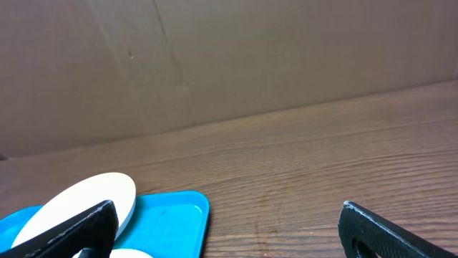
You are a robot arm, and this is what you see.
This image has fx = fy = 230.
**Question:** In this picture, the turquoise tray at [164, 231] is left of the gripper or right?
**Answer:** Left.

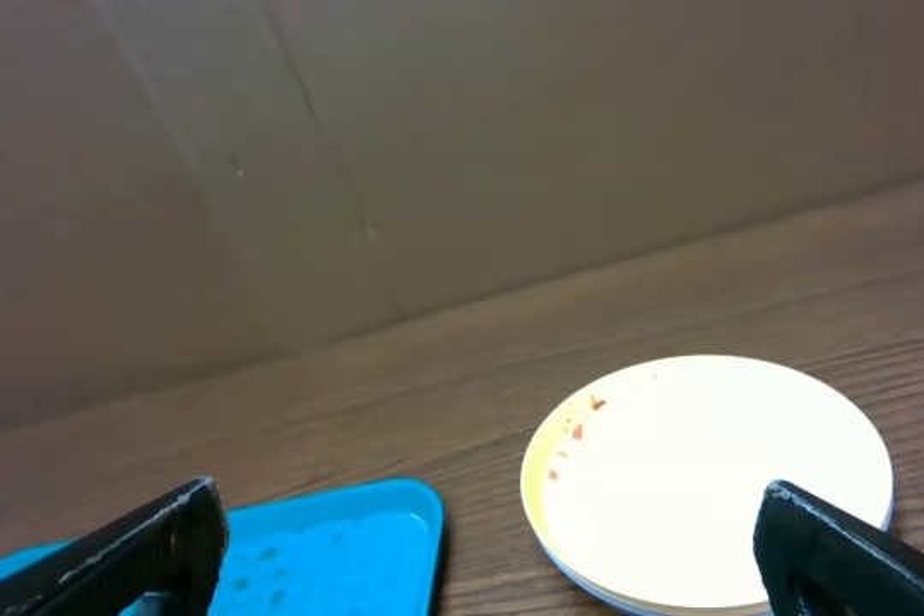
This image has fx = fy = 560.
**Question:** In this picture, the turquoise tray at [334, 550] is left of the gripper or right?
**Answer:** Left.

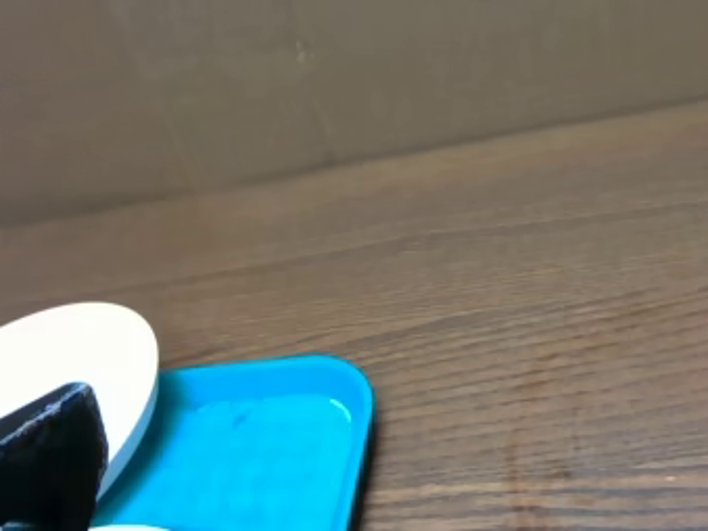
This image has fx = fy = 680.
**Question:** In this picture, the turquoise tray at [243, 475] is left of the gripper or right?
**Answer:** Left.

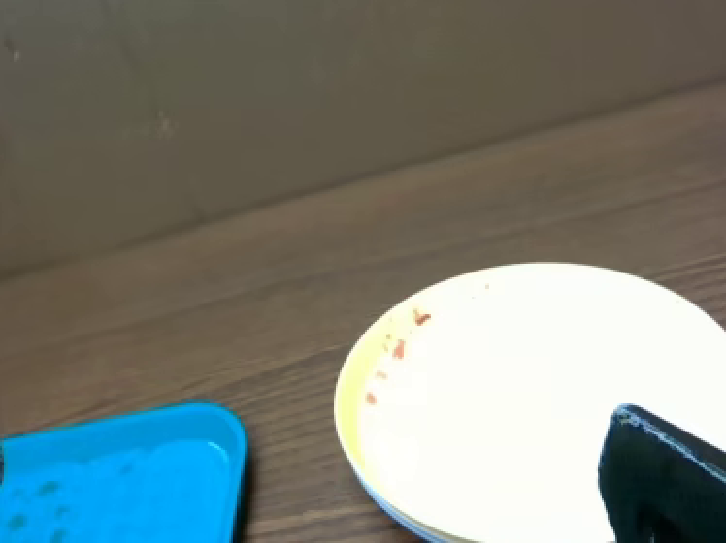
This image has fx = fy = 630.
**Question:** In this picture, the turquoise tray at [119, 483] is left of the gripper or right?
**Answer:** Left.

